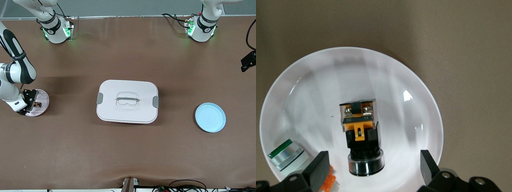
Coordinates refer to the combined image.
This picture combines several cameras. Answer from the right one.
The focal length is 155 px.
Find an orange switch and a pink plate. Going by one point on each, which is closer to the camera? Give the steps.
Orange switch: pixel (361, 134), depth ≈ 13.5 cm
Pink plate: pixel (387, 80), depth ≈ 15.8 cm
Comparison: 13.5 < 15.8
Closer to the camera: orange switch
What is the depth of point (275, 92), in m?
0.150
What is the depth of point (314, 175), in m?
0.119
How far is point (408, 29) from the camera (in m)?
0.151
